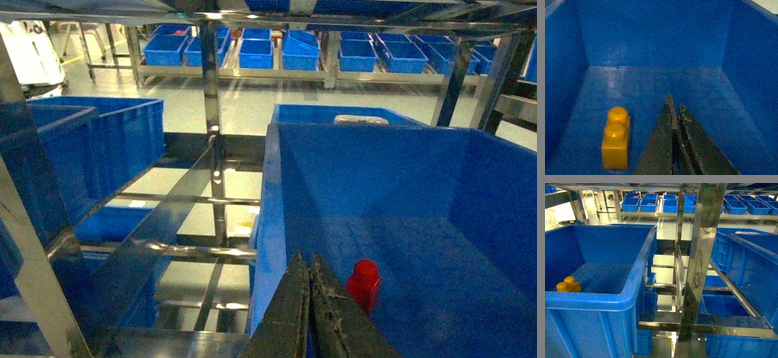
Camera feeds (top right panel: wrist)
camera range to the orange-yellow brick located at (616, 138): 33 cm
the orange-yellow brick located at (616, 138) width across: 3 cm
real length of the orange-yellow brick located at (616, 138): 8 cm
